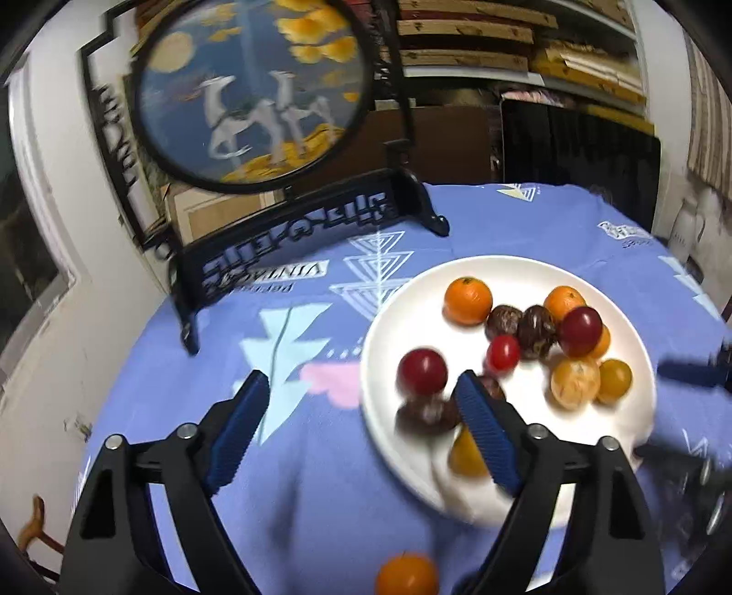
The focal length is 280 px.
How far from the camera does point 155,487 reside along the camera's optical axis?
0.515 ft

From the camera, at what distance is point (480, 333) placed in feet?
0.781

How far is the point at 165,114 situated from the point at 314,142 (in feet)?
0.627

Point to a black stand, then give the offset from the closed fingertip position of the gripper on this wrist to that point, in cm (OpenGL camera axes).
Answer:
(256, 92), offset (-12.0, 27.4, -11.0)

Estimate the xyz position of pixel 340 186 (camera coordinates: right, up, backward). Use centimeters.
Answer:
(-3.0, 15.4, -35.9)

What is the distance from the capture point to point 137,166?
907 millimetres

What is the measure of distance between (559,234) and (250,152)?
445mm

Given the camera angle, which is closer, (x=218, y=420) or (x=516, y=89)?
(x=218, y=420)

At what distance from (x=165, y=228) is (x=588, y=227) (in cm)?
61.5

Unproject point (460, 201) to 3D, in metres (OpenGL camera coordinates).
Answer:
(0.178, 0.181, -0.468)

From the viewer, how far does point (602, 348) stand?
16.6 cm

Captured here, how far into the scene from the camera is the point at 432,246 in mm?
373

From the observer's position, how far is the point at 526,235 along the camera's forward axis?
0.357 meters

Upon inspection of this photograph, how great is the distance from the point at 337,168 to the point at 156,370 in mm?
975

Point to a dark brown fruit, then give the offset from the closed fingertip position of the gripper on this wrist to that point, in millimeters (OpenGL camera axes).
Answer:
(426, 414), offset (39, -34, -26)

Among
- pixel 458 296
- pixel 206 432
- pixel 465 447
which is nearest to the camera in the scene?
pixel 206 432

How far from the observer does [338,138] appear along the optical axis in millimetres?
317

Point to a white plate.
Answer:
(627, 346)

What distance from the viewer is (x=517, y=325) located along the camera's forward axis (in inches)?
8.22

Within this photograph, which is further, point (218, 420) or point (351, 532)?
point (351, 532)

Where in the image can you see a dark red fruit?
[580, 331]
